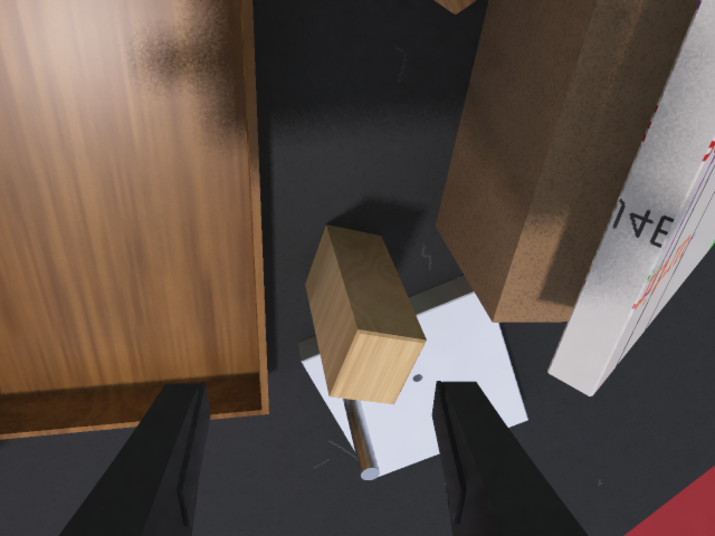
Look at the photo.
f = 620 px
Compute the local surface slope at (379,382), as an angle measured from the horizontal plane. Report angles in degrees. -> 0
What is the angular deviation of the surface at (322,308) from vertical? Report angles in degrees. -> 0
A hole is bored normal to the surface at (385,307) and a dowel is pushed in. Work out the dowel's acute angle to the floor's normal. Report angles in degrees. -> 90
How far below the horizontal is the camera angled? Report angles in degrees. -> 54
